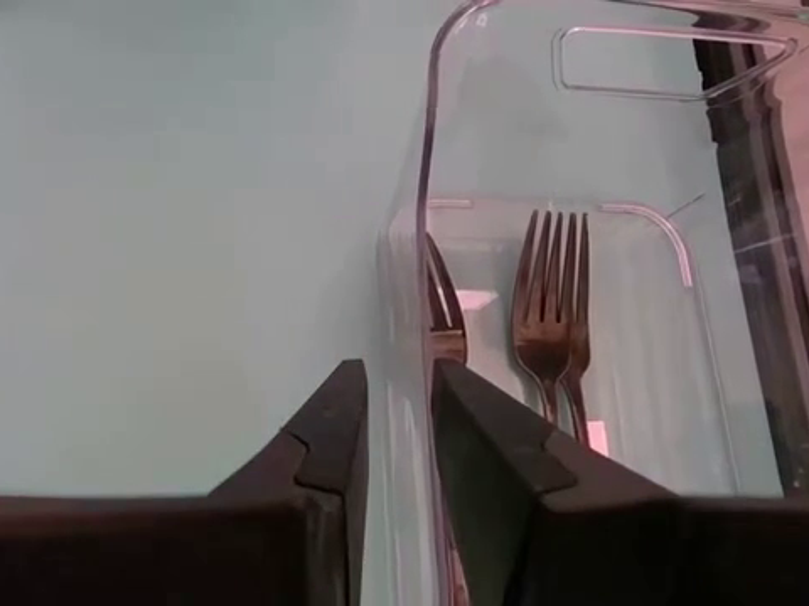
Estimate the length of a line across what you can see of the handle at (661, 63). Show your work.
Physical size ≈ 11.5 cm
Edges: (553, 63), (779, 63)
Size in pixels = 779 − 553 = 226 px
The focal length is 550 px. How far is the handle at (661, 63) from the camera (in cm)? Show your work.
Distance = focal length × physical size ÷ size in pixels = 550 × 11.5 ÷ 226 = 28.0 cm
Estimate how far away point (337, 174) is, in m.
0.245
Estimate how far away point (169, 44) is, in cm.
24.9
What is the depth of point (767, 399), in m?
0.242
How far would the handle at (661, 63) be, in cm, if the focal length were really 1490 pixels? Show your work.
Distance = focal length × physical size ÷ size in pixels = 1490 × 11.5 ÷ 226 = 75.8 cm
